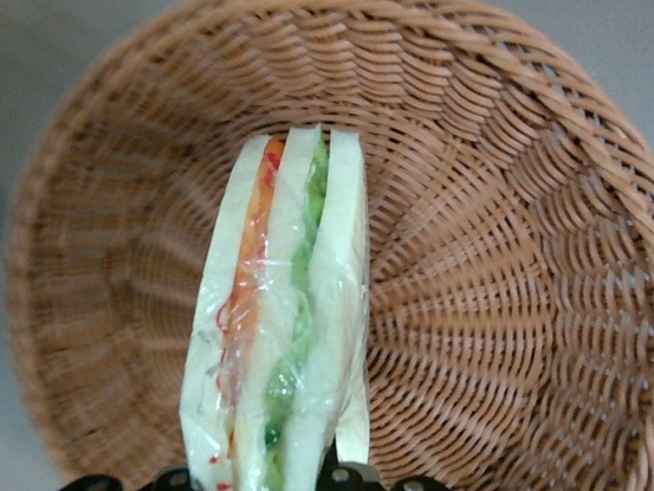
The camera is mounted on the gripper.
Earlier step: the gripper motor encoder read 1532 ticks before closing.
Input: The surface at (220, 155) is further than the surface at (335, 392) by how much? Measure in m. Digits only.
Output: 0.105
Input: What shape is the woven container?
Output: The woven container is round.
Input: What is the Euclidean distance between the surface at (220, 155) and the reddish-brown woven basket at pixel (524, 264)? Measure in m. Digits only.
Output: 0.155
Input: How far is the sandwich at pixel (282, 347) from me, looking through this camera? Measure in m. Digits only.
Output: 0.125
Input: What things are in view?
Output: A plastic-wrapped sandwich, a brown wicker basket, a grey surface and black gripper parts at the bottom edge are in view.
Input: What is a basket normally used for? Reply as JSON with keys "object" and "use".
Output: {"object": "basket", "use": "holding or carrying items"}
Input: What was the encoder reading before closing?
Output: 1532 ticks
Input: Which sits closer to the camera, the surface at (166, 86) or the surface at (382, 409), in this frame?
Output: surface at (166, 86)
